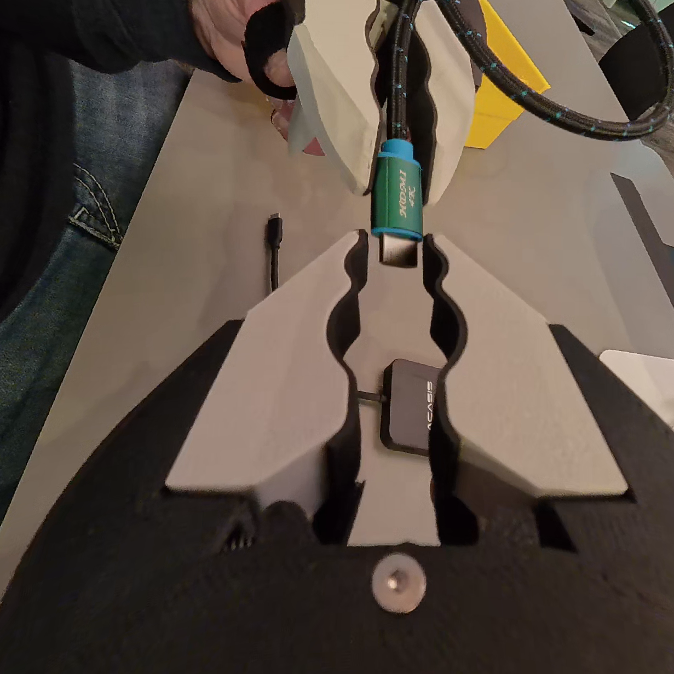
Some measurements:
**Could you estimate how far the surface at (581, 466) is from the camera?
(A) 34 mm
(B) 65 mm**
B

**Work out how far the surface at (74, 411) is from the camera's viewpoint.
(A) 436 mm
(B) 740 mm
(C) 257 mm**
C

**Depth estimate for the surface at (617, 470), please.
(A) 64 mm
(B) 36 mm**
A

